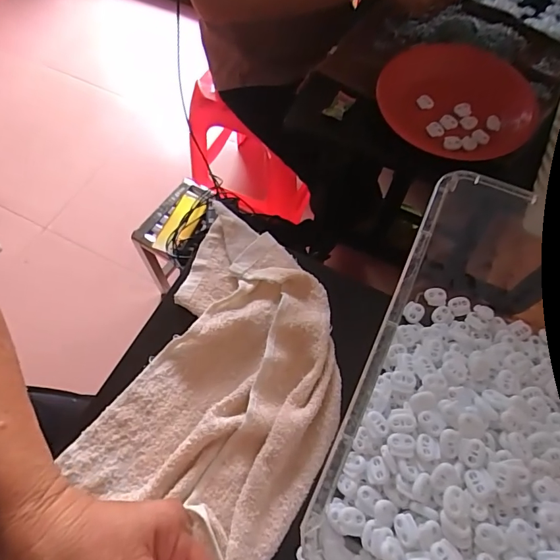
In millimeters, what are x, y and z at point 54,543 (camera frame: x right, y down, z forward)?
(-121, 142, 227)

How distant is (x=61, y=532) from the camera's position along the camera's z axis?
0.232m

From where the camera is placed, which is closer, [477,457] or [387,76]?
[477,457]

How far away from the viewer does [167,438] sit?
14.69 inches

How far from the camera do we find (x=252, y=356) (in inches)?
15.83

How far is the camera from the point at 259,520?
340 millimetres

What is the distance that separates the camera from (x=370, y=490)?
341 mm

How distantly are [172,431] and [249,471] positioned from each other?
7.6 centimetres

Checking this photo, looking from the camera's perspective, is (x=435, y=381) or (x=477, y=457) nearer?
(x=477, y=457)

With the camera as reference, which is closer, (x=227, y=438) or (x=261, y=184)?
(x=227, y=438)

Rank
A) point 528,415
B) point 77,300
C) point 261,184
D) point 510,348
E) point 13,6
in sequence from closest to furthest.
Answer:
point 528,415 < point 510,348 < point 77,300 < point 261,184 < point 13,6

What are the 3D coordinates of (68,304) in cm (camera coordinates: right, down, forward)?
(-66.8, 7.6, 133.5)

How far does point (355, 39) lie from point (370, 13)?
0.176ft

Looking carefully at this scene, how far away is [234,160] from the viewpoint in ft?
5.203

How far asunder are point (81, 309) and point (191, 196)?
587 mm

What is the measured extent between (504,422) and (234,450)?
226 millimetres

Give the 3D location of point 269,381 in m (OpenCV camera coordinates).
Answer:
(-0.010, 0.093, 0.387)

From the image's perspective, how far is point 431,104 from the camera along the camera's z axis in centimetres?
55.9

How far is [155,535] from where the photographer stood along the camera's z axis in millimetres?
250

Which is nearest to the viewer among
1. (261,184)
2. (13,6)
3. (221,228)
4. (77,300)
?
(221,228)

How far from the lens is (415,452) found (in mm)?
342

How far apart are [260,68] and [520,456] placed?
0.775m

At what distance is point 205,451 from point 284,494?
7.6 centimetres
